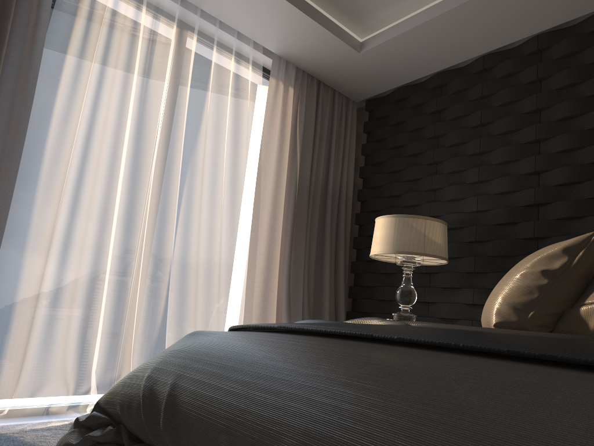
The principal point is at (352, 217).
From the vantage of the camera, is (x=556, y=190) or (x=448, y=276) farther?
(x=448, y=276)

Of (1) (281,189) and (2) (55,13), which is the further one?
(1) (281,189)

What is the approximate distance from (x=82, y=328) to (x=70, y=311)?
4.4 inches

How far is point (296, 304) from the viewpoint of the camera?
3685 millimetres

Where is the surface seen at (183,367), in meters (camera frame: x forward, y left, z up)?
(1.22, 0.41, -0.36)

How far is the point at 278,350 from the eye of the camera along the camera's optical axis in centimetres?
109

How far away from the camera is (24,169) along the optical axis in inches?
97.9

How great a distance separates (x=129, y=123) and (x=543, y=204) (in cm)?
242

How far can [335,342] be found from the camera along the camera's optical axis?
111 centimetres

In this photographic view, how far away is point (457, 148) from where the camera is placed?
357cm

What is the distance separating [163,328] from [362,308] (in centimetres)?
152

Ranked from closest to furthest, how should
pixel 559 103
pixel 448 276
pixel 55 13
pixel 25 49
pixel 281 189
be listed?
pixel 25 49
pixel 55 13
pixel 559 103
pixel 448 276
pixel 281 189

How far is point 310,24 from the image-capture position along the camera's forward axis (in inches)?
132

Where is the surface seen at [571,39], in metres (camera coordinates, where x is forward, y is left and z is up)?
(3.02, -1.29, 1.05)

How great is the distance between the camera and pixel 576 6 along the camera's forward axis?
292cm

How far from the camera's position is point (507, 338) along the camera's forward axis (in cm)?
103

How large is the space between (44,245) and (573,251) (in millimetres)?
2392

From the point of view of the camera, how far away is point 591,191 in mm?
2767

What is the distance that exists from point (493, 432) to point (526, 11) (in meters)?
2.94

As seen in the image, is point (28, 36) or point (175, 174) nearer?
point (28, 36)

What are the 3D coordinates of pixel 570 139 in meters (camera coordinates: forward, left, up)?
(2.90, -1.24, 0.44)

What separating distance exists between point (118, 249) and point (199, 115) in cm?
98

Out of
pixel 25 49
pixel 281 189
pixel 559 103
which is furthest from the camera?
pixel 281 189
